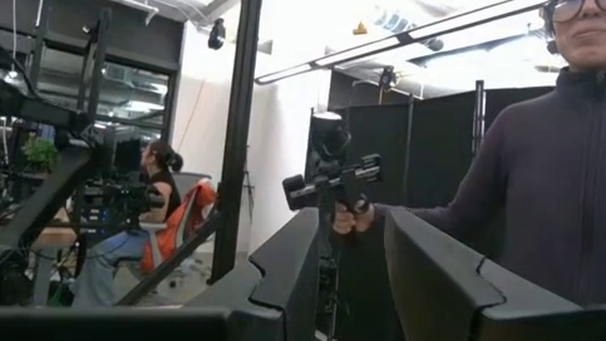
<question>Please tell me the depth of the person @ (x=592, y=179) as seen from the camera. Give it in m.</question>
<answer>0.566 m.</answer>
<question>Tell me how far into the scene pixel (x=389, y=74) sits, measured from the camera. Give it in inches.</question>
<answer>Pixel (x=389, y=74) sits about 153.4 in away.</answer>
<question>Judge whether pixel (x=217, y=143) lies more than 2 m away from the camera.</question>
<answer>yes</answer>
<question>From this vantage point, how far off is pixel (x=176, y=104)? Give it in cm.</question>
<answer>About 360.9 cm.</answer>
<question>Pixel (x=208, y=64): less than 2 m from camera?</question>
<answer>no</answer>
